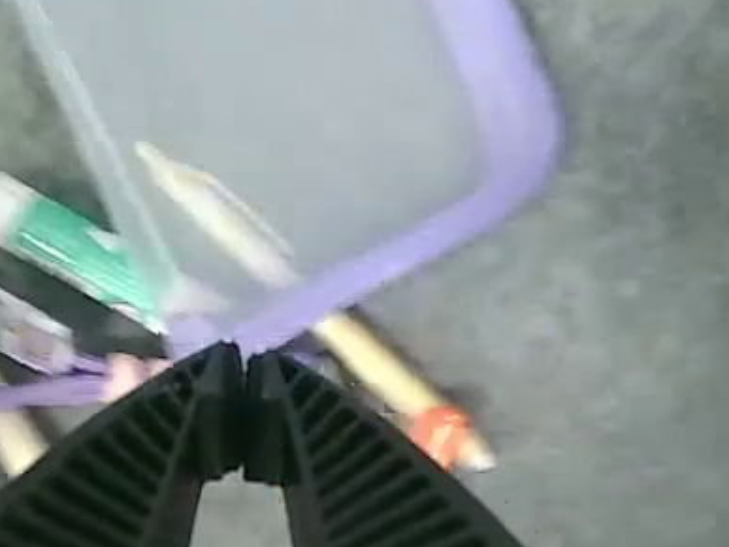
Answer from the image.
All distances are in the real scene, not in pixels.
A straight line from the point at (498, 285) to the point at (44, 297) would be fourteen centimetres long.
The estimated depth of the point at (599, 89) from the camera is twenty-six centimetres.
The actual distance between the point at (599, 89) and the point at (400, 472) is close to nineteen centimetres.
